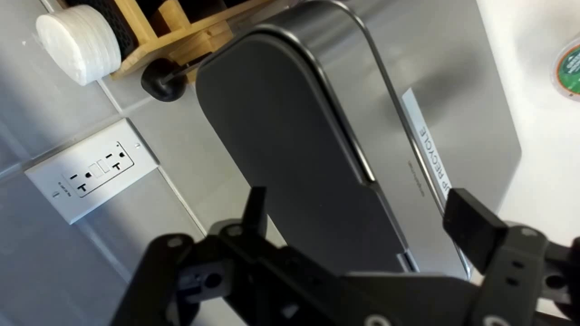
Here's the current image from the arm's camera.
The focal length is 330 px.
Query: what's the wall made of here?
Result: grey tiles
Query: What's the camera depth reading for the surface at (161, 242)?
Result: Approximately 10.6 centimetres.
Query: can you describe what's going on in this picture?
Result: a black gripper is reaching toward a silver and dark grey container with a label strip on it, next to a grey tiled wall. there's a white outlet on the wall, and a wooden holder with a stack of round white things beside it. part of a round green item shows at the right edge.
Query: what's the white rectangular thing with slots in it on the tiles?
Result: it's a wall power outlet.
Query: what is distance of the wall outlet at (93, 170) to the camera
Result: Roughly 36.8 centimetres from the viewpoint.
